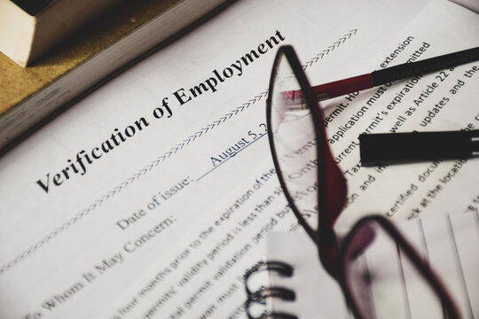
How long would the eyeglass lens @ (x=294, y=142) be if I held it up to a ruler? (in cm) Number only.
4.9
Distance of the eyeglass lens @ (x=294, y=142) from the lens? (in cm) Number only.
18.0
